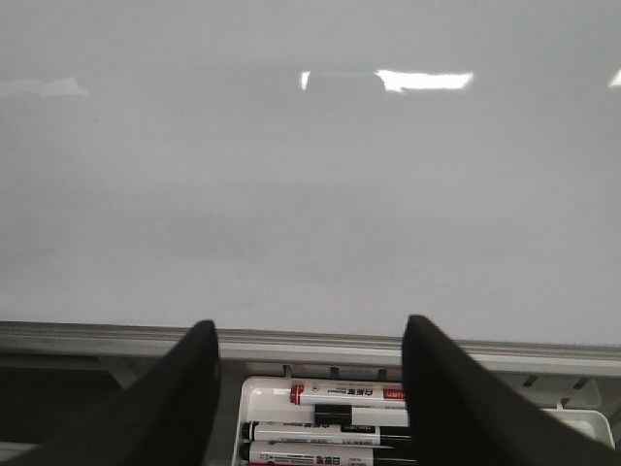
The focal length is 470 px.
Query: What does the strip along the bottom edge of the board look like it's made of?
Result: It looks like it's made of grey metal.
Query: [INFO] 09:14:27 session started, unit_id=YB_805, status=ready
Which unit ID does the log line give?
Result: The log line gives the unit ID as YB_805.
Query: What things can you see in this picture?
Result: There is a large whiteboard with a metal edge, a white tray holding several markers, and two dark gripper fingers.
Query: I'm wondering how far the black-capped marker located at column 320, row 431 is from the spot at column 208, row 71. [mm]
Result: Approximately 294 mm
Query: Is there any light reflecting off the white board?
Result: Yes, there is.
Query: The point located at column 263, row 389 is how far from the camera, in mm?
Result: Approximately 416 mm
